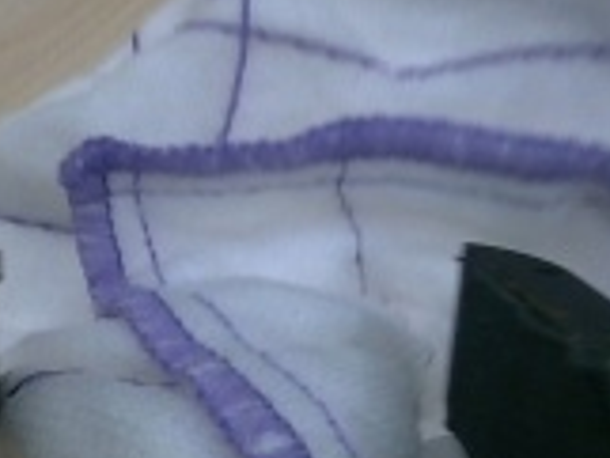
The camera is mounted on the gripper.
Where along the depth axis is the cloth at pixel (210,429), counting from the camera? 3.6 inches
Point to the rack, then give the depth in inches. This photo doesn't show any rack.
